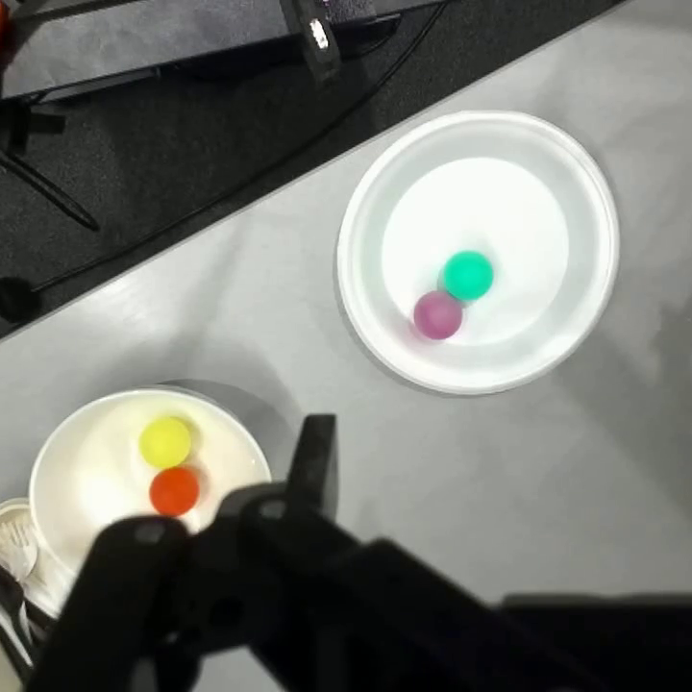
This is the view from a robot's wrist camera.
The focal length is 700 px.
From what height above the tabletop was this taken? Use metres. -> about 0.565 m
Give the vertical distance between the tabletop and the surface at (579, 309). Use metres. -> about 0.020 m
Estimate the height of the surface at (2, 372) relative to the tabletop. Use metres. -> about 0.000 m
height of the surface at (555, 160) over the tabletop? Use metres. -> about 0.020 m
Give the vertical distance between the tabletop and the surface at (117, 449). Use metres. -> about 0.018 m
